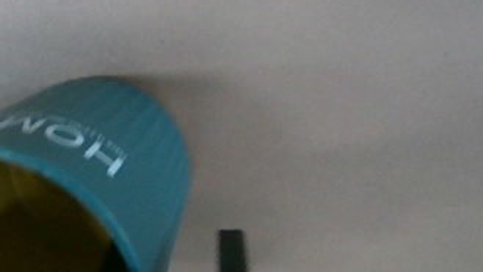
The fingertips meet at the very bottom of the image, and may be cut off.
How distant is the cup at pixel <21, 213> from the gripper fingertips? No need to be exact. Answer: 8cm
